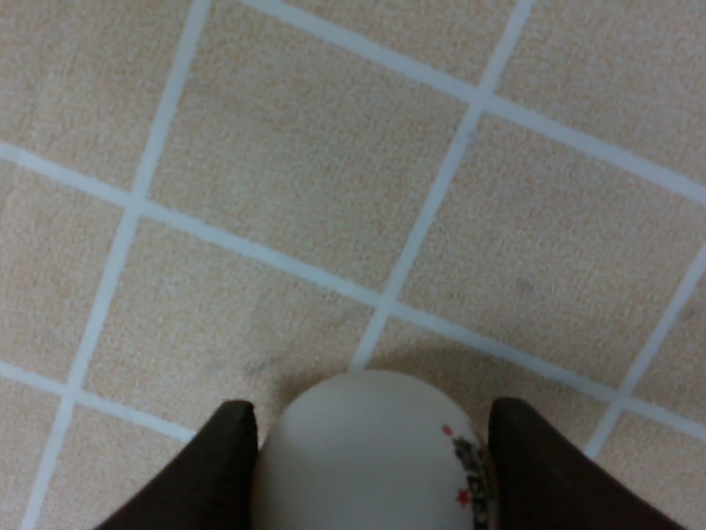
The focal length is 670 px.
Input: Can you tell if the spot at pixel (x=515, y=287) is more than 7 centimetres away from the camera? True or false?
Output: true
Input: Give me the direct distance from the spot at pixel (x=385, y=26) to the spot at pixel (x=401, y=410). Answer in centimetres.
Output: 6.2 centimetres
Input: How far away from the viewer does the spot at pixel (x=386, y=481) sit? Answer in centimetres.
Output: 9.1 centimetres
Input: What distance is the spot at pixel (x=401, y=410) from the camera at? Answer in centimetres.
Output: 9.8 centimetres
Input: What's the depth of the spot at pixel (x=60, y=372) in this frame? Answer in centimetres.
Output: 12.5 centimetres
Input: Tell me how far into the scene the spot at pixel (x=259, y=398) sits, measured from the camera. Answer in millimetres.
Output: 126 millimetres
